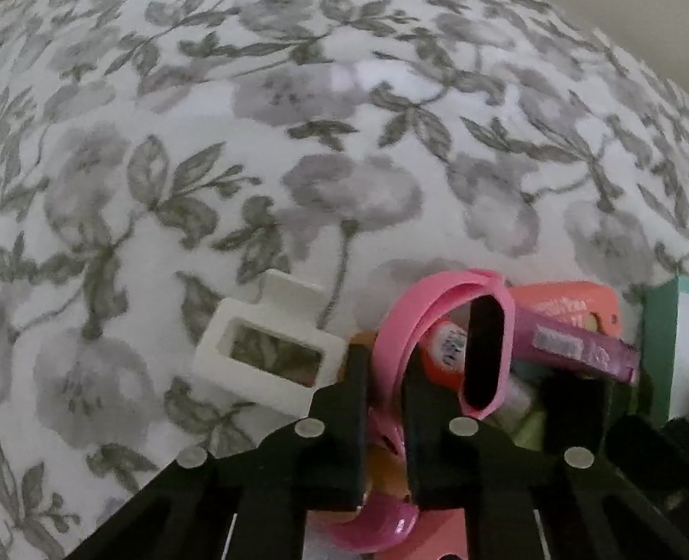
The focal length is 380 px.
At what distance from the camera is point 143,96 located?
185mm

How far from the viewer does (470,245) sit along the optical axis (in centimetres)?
18.2

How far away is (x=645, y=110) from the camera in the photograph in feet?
0.784

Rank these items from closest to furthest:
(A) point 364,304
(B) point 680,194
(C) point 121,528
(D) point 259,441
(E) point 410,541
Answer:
1. (C) point 121,528
2. (E) point 410,541
3. (D) point 259,441
4. (A) point 364,304
5. (B) point 680,194

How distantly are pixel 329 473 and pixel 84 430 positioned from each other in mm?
140

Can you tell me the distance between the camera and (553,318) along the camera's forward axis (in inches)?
5.73

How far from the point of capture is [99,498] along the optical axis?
0.421ft

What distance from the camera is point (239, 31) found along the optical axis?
0.223 m

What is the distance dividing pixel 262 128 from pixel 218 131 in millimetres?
25

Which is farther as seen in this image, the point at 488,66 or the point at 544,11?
the point at 544,11

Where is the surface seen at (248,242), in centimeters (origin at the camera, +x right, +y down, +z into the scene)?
(-4.6, -1.7, 17.4)

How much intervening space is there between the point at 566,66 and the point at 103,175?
1.162 feet

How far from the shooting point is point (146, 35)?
0.721ft

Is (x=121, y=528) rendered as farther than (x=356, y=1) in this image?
No

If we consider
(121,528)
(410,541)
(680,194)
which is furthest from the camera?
(680,194)

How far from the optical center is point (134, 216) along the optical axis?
173 mm

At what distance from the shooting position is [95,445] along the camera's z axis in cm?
13.7

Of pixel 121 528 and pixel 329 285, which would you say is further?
pixel 329 285

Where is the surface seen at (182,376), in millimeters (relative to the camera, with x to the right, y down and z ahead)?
(-72, 43, 152)

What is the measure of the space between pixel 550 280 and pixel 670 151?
0.707ft

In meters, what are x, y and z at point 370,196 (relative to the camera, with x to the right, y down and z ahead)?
(0.013, -0.042, 0.186)

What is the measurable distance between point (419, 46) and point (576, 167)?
0.137 metres

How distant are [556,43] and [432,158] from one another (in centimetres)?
21.0
